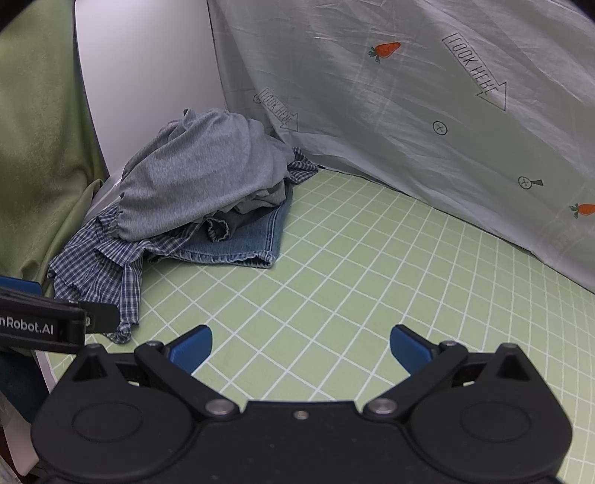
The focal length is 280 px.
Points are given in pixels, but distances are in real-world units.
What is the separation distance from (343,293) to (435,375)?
0.286 meters

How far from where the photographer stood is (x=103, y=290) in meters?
0.321

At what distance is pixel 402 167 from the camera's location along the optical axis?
0.525 metres

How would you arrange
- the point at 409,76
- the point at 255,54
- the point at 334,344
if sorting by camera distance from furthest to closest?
the point at 255,54 > the point at 409,76 > the point at 334,344

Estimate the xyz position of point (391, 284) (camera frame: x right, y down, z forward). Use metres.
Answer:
(0.121, 0.036, 0.362)

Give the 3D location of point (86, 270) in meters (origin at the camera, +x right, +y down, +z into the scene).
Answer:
(-0.356, 0.021, 0.352)

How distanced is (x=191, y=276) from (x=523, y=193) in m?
0.583

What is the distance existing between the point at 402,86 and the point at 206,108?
516 mm

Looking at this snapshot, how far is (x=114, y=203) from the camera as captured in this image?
48.5cm

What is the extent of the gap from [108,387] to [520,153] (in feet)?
1.801

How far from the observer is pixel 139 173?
34.5 centimetres

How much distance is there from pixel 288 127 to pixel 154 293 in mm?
517

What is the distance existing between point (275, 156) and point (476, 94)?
375 mm

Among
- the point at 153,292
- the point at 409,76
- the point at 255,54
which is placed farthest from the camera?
the point at 255,54

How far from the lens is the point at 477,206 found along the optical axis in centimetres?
46.2

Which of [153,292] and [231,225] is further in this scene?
[231,225]

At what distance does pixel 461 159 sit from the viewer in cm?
43.5

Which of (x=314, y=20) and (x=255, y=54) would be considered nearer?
(x=314, y=20)

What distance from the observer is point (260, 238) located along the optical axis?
1.392 feet

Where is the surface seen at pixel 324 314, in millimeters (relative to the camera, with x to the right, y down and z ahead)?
(26, 67, 327)

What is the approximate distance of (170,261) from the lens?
0.394 m

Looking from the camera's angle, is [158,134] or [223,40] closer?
[158,134]

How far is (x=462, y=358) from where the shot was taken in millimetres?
72
